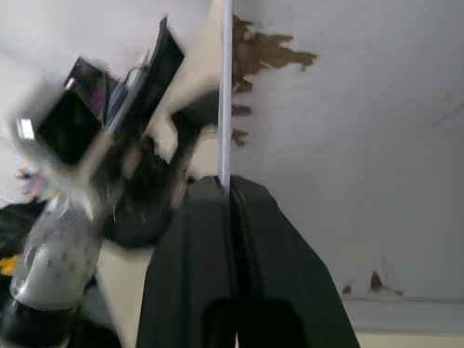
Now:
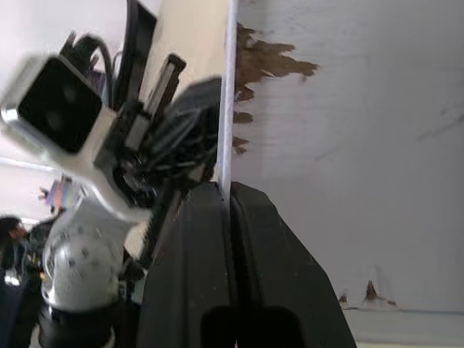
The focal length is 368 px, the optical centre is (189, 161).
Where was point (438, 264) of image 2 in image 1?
out of view
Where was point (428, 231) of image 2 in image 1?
out of view
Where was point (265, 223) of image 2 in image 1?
on the gripper
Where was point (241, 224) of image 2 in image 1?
on the gripper
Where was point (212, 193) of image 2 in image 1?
on the gripper
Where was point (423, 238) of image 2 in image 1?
out of view
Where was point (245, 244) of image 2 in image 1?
on the gripper
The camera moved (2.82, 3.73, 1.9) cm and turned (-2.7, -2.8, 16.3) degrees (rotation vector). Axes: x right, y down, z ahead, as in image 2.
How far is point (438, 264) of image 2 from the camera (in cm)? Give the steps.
In image 1: out of view, so can't triangulate
Depth ≈ 11.2 cm
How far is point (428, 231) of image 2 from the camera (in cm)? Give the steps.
In image 1: out of view, so can't triangulate
Depth ≈ 11.5 cm
